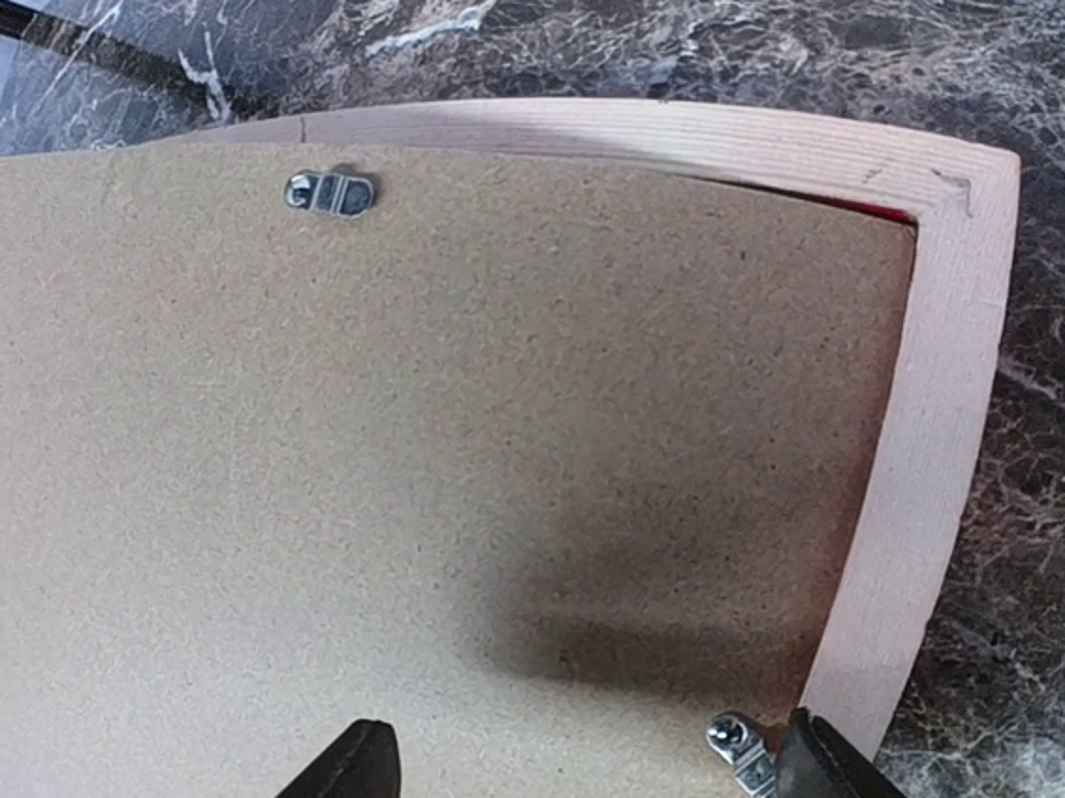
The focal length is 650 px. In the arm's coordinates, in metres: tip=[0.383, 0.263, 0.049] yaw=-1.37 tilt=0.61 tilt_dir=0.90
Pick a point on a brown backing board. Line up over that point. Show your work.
Brown backing board: pixel (486, 465)
Where the gripper would land: (625, 717)
Offset right in the picture ≈ -0.024 m
Offset up in the picture ≈ 0.046 m
Picture right, in the arm's axes = (cos(yaw), sin(yaw)) = (cos(-1.37), sin(-1.37)) = (0.199, -0.980)
Picture up, in the arm's axes = (-sin(yaw), cos(yaw)) = (0.980, 0.199)
Move = offset right × picture right + offset up × picture up = -0.024 × (0.199, -0.980) + 0.046 × (0.980, 0.199) = (0.040, 0.033) m
Target = tip + move = (0.383, 0.263) + (0.040, 0.033) = (0.423, 0.296) m
Distance to move = √(0.040² + 0.033²) = 0.052 m
Lined up to begin with (within 0.02 m)? 0.052 ≥ 0.02, so no
